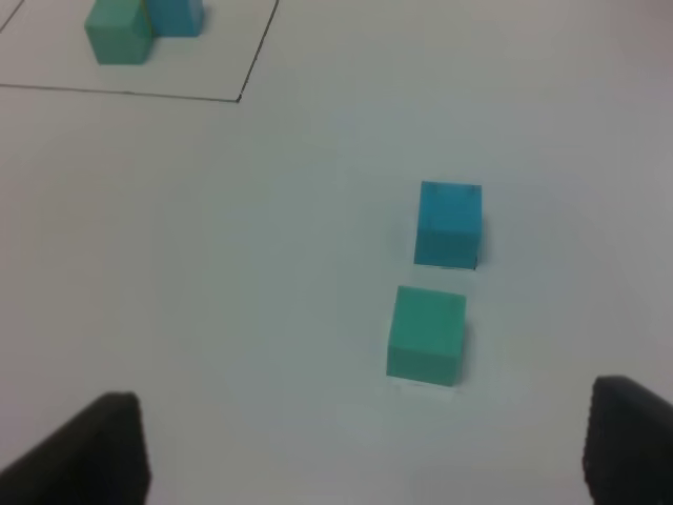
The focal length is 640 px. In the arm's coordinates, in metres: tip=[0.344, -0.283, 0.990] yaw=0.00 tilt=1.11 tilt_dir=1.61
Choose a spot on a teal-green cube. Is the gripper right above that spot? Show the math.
Teal-green cube: pixel (425, 335)
Spot straight below the gripper: below the image
Gap right in the image ≈ 0.041 m
Gap up in the image ≈ 0.143 m
Image right, in the arm's axes = (cos(yaw), sin(yaw)) = (cos(0.00), sin(0.00)) = (1.000, 0.000)
Image up, in the arm's axes = (-sin(yaw), cos(yaw)) = (0.000, 1.000)
Move = gap right × image right + gap up × image up = 0.041 × (1.000, 0.000) + 0.143 × (0.000, 1.000) = (0.041, 0.143) m
Goal = tip + move = (0.344, -0.283) + (0.041, 0.143) = (0.385, -0.140) m
Distance to move = √(0.041² + 0.143²) = 0.149 m
Lined up (within 0.02 m)? 0.149 ≥ 0.02, so no
